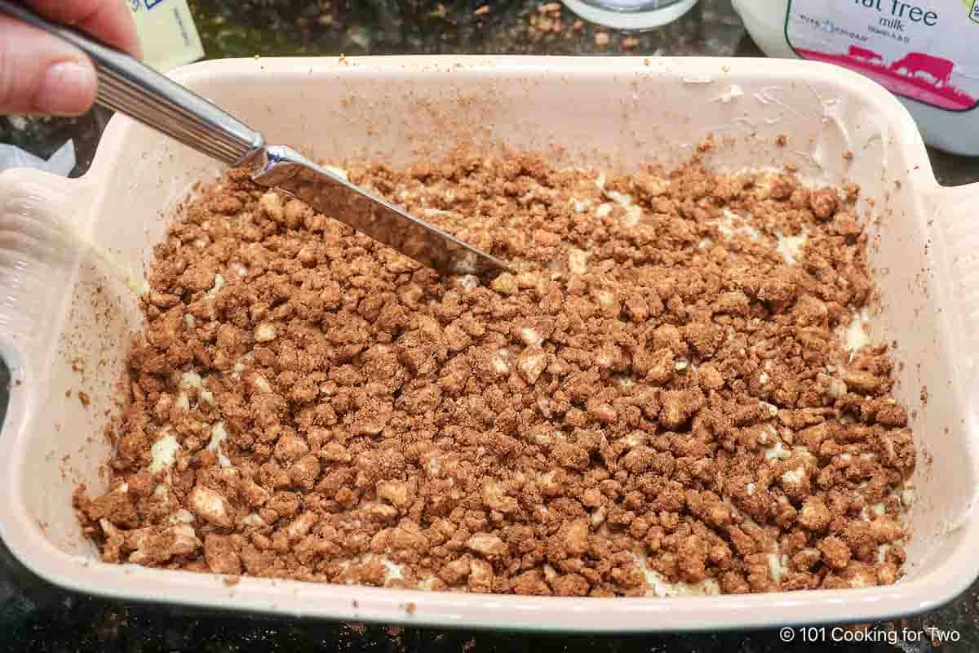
> camera to the stainless steel knife blade distance pls
Measure in cm. Reply in plain English.
The estimated depth of the stainless steel knife blade from the camera is 45.4 centimeters.
